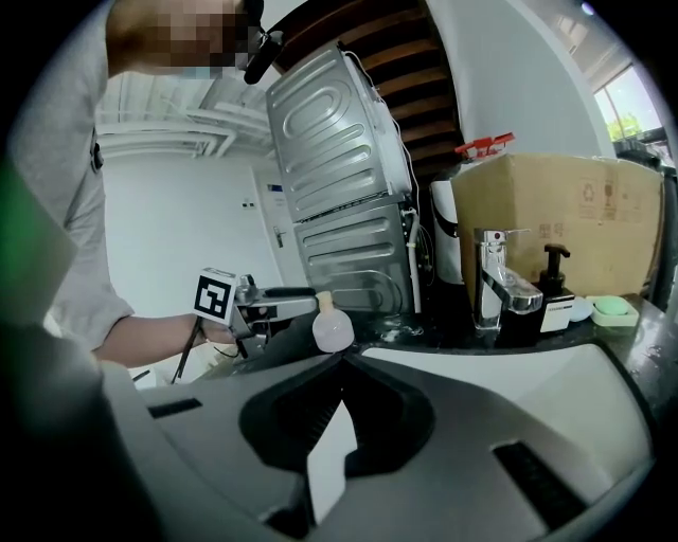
Of pixel (x=353, y=303) and pixel (x=278, y=267), the more remote from the camera is pixel (x=278, y=267).
Pixel (x=367, y=286) appears at a camera distance of 66.4 cm.
The z-distance from the camera to pixel (x=236, y=240) is 177.5 cm.
